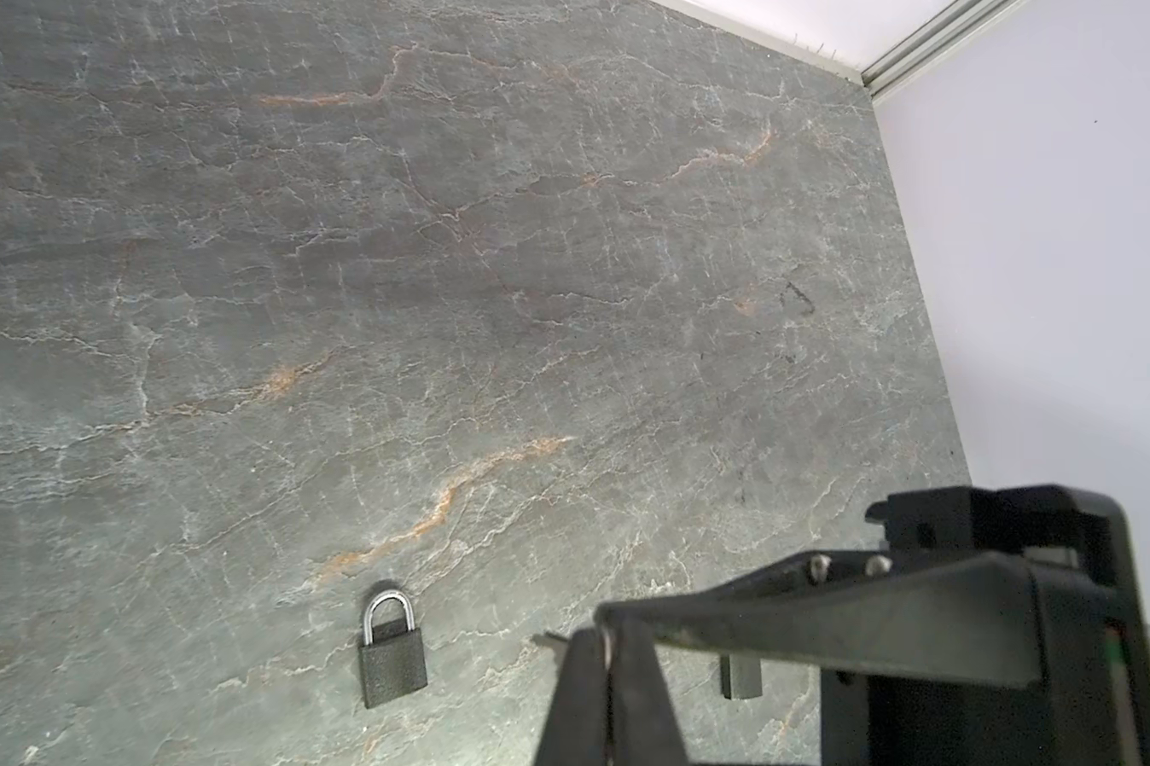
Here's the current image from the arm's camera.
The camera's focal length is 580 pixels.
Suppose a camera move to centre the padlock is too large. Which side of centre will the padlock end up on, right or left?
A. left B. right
B
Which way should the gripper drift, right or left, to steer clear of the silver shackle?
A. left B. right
B
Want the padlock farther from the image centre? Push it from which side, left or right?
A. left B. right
B
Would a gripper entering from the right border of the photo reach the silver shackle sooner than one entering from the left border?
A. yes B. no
B
